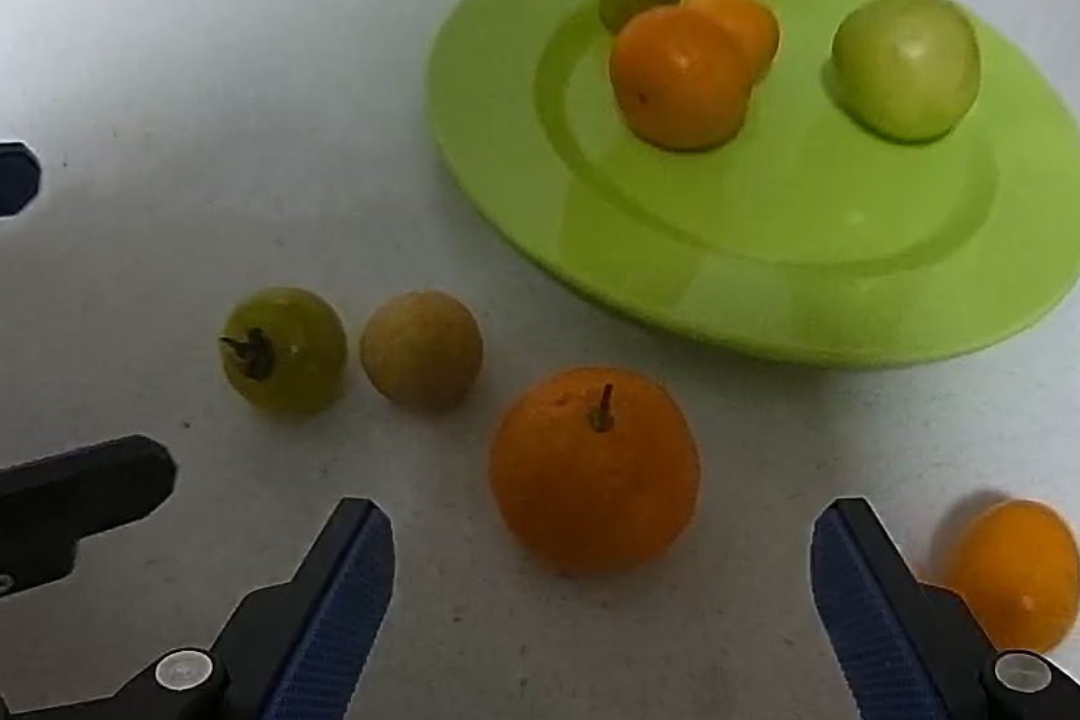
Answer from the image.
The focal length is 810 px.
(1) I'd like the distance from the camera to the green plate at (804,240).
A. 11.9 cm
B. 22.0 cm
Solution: B. 22.0 cm
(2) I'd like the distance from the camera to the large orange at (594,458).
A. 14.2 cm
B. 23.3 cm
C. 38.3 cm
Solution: A. 14.2 cm
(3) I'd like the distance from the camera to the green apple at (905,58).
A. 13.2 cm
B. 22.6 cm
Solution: B. 22.6 cm
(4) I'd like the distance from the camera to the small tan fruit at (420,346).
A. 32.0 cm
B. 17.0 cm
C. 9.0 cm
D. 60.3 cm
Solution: B. 17.0 cm
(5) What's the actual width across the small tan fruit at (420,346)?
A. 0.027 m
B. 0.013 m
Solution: A. 0.027 m
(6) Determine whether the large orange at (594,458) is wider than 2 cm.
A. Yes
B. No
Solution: A. Yes
